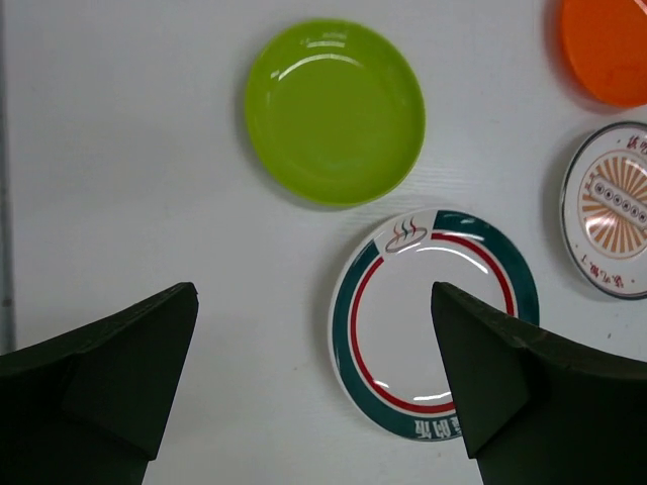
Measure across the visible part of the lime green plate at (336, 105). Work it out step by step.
Actual size ≈ 14.9 cm
Edge pixels: (246, 113), (424, 113)
Size in pixels = 424 - 246 = 178 px
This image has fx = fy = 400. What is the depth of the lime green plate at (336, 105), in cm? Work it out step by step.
Distance from the camera = focal length * actual size / size in pixels = 400 * 14.9 / 178 = 33.5 cm
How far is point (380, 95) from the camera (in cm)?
33.6
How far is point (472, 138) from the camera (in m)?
0.364
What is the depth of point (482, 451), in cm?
10.3
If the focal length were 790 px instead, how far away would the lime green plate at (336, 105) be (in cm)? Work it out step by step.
Distance from the camera = focal length * actual size / size in pixels = 790 * 14.9 / 178 = 66.1 cm
